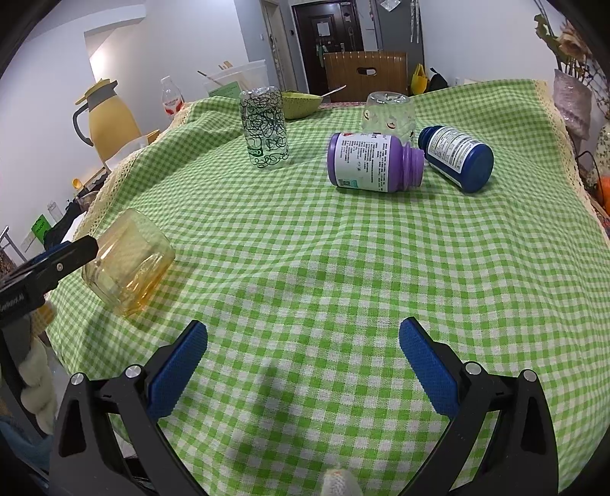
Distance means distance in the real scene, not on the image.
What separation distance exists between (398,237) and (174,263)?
0.743 ft

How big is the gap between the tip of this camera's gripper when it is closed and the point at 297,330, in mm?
32

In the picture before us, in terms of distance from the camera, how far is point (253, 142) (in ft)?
0.994

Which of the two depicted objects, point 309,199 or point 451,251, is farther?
point 309,199

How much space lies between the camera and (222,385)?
0.138 meters

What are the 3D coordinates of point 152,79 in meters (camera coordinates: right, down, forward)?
(-2.105, -2.412, 2.083)

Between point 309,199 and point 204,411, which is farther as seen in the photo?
point 309,199

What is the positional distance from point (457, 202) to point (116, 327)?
393 millimetres

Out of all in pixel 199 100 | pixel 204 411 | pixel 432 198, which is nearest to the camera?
pixel 204 411

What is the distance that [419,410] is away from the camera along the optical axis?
0.343ft

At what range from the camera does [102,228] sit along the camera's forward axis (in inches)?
13.35

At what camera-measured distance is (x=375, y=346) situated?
5.50 inches

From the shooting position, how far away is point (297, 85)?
11.394 ft

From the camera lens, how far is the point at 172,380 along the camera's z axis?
0.069 metres

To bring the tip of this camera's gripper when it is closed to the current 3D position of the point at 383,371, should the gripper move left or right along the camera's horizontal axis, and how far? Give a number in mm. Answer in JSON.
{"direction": "right", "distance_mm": 49}

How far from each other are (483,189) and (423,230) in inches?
4.87

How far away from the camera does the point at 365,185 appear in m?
0.235

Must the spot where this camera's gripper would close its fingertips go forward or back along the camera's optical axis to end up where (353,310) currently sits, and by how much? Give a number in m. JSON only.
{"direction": "forward", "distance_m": 0.030}

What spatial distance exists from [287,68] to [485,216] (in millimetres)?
4145

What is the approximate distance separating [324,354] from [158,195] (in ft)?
1.313

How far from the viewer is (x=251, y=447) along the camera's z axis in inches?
3.90

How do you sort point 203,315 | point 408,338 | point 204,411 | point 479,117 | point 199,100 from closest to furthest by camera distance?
1. point 408,338
2. point 204,411
3. point 203,315
4. point 479,117
5. point 199,100

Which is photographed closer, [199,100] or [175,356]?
[175,356]

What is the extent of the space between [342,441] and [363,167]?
227mm

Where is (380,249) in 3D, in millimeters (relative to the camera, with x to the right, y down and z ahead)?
(63, -3, 186)

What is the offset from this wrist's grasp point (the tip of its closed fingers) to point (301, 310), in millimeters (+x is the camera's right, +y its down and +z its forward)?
(-2, 5, 39)

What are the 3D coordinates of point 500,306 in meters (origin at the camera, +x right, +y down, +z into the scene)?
(0.147, 0.040, 0.126)
